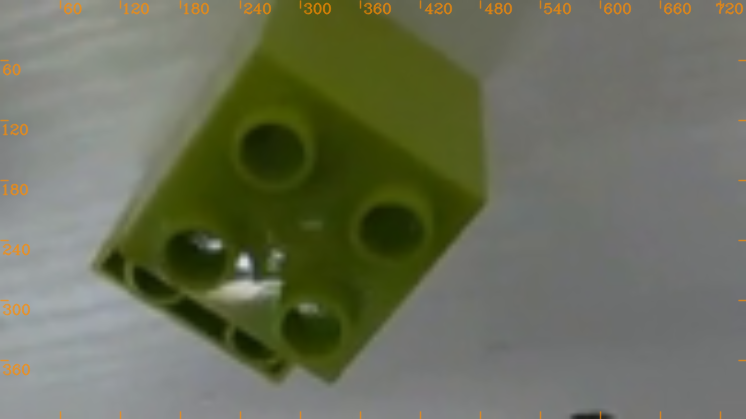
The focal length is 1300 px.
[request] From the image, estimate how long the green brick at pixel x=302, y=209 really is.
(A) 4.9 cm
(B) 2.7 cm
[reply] A
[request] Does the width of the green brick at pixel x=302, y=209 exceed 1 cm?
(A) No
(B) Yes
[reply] B
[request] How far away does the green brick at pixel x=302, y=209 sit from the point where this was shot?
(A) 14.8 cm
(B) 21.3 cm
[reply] A
